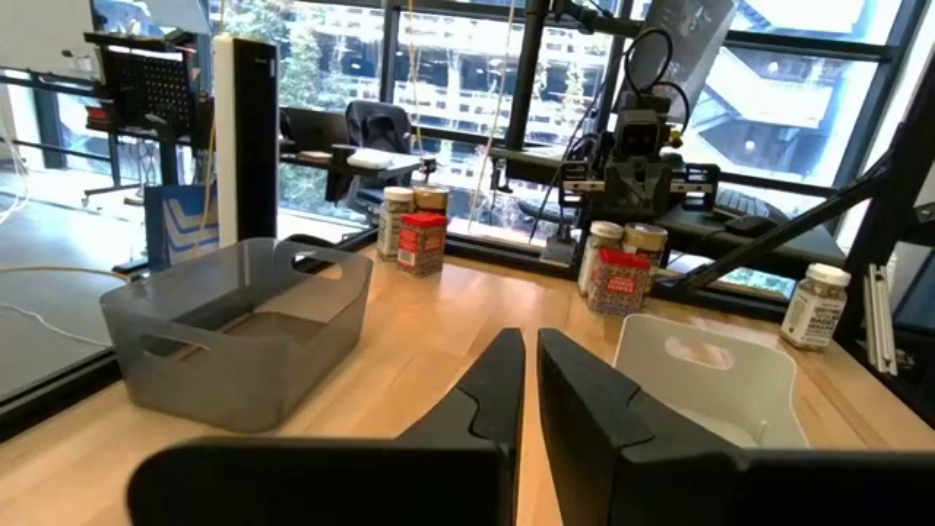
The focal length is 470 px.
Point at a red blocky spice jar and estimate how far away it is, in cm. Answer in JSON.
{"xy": [420, 256], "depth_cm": 68.1}
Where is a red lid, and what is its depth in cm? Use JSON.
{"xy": [615, 256], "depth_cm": 61.3}
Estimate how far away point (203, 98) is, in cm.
219.5
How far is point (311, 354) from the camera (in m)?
0.369
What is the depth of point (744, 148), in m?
2.971
